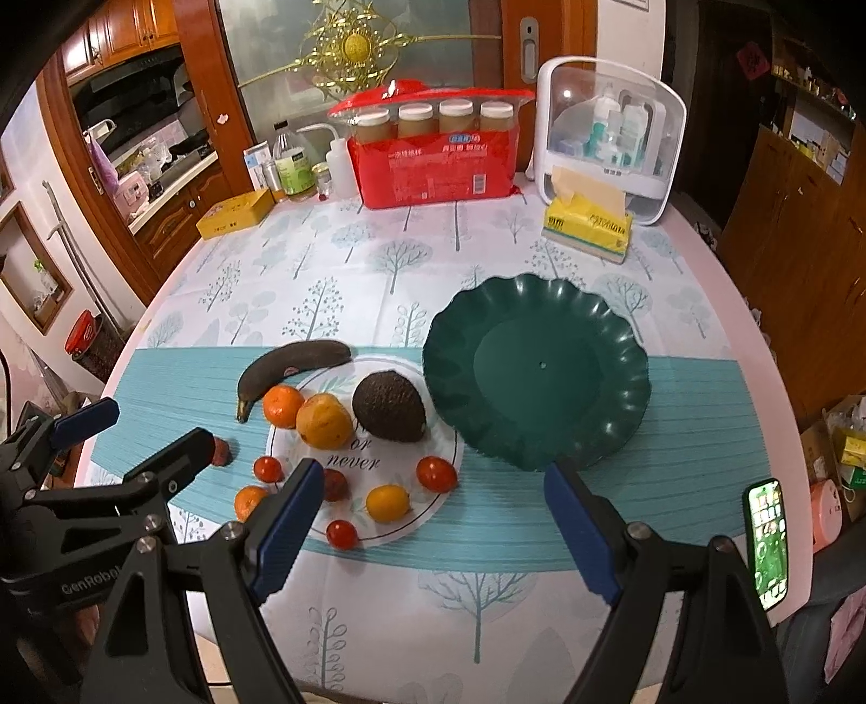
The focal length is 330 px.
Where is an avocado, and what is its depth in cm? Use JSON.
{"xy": [386, 402], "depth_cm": 27.7}
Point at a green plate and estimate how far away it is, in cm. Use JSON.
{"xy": [536, 372], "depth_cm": 32.9}
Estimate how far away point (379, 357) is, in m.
0.364
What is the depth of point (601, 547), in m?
0.072
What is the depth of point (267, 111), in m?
0.523
